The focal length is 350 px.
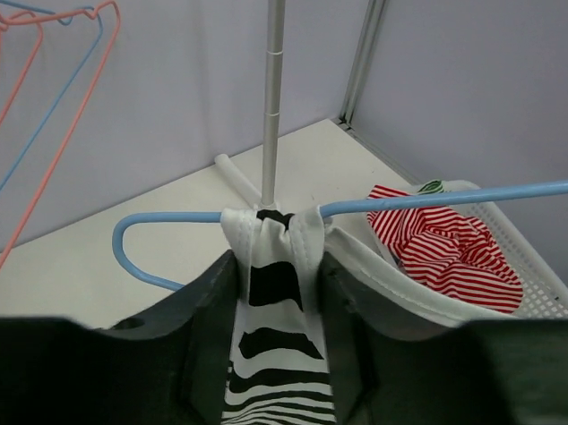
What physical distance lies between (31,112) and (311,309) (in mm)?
545

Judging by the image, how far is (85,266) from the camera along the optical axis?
0.613m

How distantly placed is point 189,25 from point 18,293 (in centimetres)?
52.0

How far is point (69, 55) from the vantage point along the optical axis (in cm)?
47.9

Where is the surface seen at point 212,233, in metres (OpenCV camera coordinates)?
(-0.139, 0.042, 0.681)

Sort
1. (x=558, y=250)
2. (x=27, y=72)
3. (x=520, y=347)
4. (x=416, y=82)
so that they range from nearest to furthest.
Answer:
(x=520, y=347)
(x=27, y=72)
(x=558, y=250)
(x=416, y=82)

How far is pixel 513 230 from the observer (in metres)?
0.621

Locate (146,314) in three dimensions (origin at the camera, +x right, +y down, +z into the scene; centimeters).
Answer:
(-3.3, 2.5, 8.4)

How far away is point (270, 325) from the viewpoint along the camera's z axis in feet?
0.513

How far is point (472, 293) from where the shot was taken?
481 mm

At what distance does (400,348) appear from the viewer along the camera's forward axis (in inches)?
1.77

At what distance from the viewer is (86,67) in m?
0.504

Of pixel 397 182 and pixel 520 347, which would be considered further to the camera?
pixel 397 182

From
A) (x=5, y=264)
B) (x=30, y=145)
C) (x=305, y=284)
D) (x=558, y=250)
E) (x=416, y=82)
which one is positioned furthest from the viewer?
(x=416, y=82)

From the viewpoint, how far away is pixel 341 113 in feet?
3.253

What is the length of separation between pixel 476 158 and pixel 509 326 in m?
0.828

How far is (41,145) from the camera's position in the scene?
53.7 centimetres

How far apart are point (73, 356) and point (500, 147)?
820 millimetres

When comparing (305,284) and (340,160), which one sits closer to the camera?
(305,284)

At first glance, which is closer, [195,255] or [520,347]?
[520,347]

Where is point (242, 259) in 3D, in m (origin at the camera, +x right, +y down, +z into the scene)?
(-0.017, 0.019, 0.141)

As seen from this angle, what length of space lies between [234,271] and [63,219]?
659mm

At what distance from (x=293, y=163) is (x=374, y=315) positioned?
76.4 cm
